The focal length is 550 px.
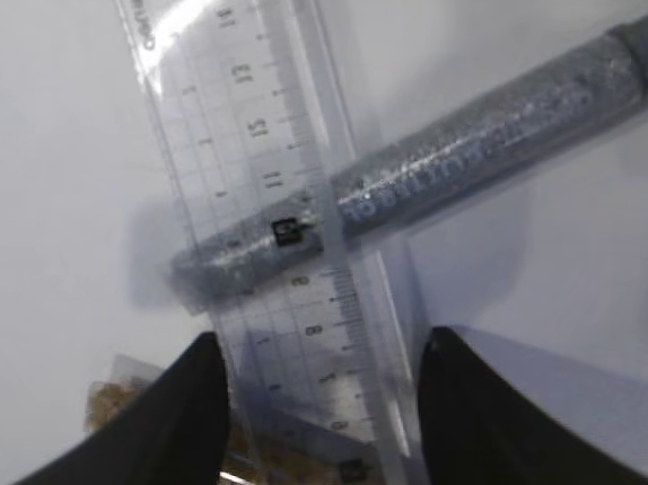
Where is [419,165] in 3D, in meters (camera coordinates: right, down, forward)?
(0.018, -0.014, 0.102)

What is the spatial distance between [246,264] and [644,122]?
0.263 feet

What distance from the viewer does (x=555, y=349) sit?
0.378ft

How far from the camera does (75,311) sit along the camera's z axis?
0.130 meters

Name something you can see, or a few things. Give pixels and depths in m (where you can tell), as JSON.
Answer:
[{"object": "silver glue pen", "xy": [471, 139], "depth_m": 0.099}, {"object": "clear ruler", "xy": [269, 206]}, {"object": "gold glue pen", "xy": [246, 467], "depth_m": 0.121}]

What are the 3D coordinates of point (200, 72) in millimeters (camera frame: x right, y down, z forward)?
(-25, -35, 113)

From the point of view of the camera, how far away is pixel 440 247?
0.376 ft

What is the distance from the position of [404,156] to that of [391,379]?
50mm

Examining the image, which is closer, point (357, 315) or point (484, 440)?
point (484, 440)

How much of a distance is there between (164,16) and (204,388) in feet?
0.241

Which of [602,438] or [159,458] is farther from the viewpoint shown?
[602,438]

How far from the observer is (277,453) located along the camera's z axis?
121 mm

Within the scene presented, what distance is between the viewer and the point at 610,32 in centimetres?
9.5

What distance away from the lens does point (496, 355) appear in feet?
0.385

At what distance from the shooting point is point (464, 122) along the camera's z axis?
9.9cm

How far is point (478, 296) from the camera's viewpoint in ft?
0.378

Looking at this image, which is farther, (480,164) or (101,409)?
(101,409)

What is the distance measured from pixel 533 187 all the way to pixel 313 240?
0.045 metres
